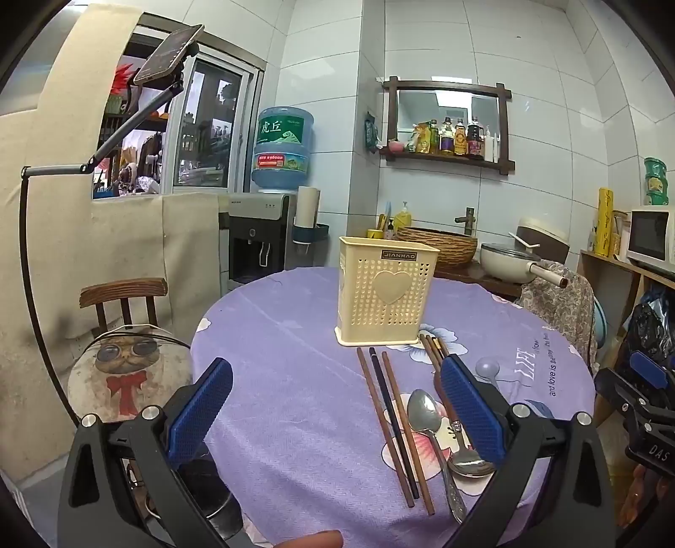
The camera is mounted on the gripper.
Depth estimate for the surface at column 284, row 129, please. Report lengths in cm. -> ~94.8 cm.
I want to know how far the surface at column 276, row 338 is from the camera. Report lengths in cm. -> ~38.5 cm.
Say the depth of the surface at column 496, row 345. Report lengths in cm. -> ~38.9 cm.
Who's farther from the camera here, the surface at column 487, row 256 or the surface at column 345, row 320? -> The surface at column 487, row 256.
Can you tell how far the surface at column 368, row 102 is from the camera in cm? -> ~112.1 cm.
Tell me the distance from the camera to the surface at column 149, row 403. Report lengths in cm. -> ~31.5 cm.
